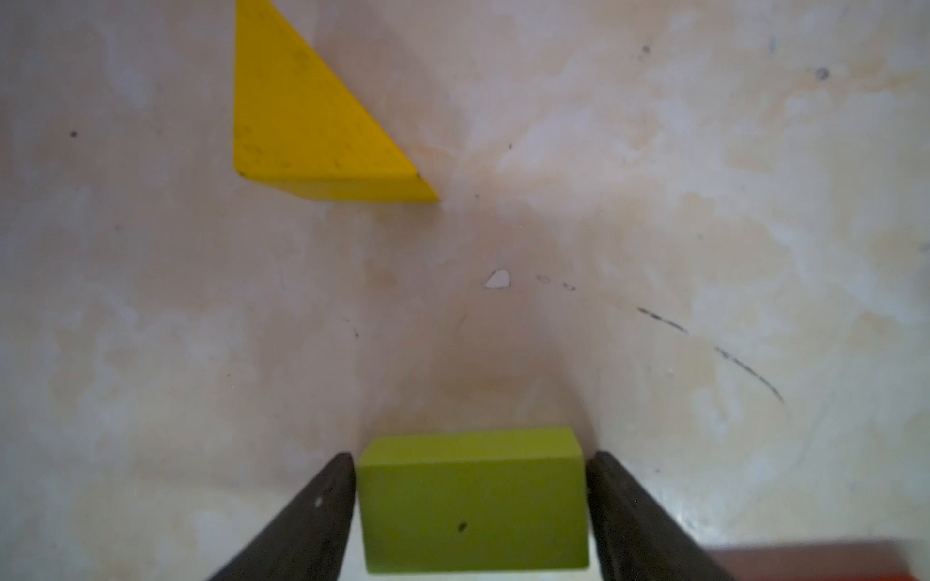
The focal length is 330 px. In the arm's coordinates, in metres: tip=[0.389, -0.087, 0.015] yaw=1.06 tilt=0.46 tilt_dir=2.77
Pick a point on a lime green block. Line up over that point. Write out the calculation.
Lime green block: at (466, 501)
Where the gripper would land: (469, 472)
Gap right in the picture ≈ -0.001 m
Gap up in the picture ≈ -0.003 m
Picture right, in the arm's axes = (cos(yaw), sin(yaw)) = (cos(1.06), sin(1.06)) = (0.489, 0.872)
Picture up, in the arm's axes = (-sin(yaw), cos(yaw)) = (-0.872, 0.489)
Move = gap right × picture right + gap up × picture up = -0.001 × (0.489, 0.872) + (-0.003) × (-0.872, 0.489) = (0.002, -0.002) m
Target = tip + move = (0.389, -0.087) + (0.002, -0.002) = (0.391, -0.089) m
Length of the move = √(0.002² + (-0.002)²) = 0.003 m
Lined up before moving (within 0.02 m)? 0.003 < 0.02, so yes
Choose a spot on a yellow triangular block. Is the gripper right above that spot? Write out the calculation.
Yellow triangular block: at (311, 144)
Where the gripper would land: (469, 472)
Gap right in the picture ≈ -0.033 m
Gap up in the picture ≈ 0.079 m
Picture right, in the arm's axes = (cos(yaw), sin(yaw)) = (cos(1.06), sin(1.06)) = (0.489, 0.872)
Picture up, in the arm's axes = (-sin(yaw), cos(yaw)) = (-0.872, 0.489)
Move = gap right × picture right + gap up × picture up = -0.033 × (0.489, 0.872) + 0.079 × (-0.872, 0.489) = (-0.085, 0.010) m
Target = tip + move = (0.389, -0.087) + (-0.085, 0.010) = (0.304, -0.077) m
Length of the move = √((-0.085)² + 0.010²) = 0.086 m
Lined up (within 0.02 m)? 0.086 ≥ 0.02, so no
